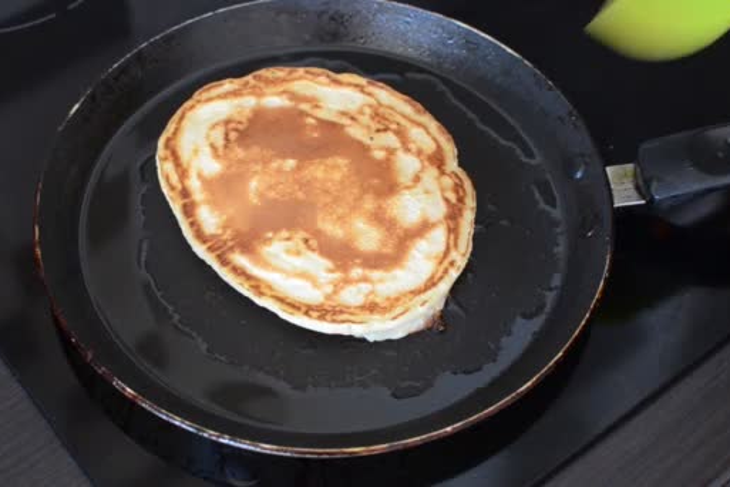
Work out how far the golden brown pancake @ (322, 198) is from the camera's viewpoint. (in m) Reply in plain English. The golden brown pancake @ (322, 198) sits about 0.612 metres away.
Range to the spot at pixel (497, 271) in m? Reply in plain English. Somewhere near 0.612 metres.
How far off is the spot at pixel (623, 16) from whoever took this picture in m? Reply in plain English. Depth: 0.695 metres.
Is distance camera to the spot at pixel (10, 321) smaller than 0.99 metres? Write 1 for yes and 0 for no. 1
What's the camera's distance to the spot at pixel (340, 51) in m? Reply in plain English. It's about 0.679 metres away.
How far do you reckon the golden brown pancake @ (322, 198) is from the spot at pixel (623, 16) in m? Reply in plain English. Straight line: 0.183 metres.
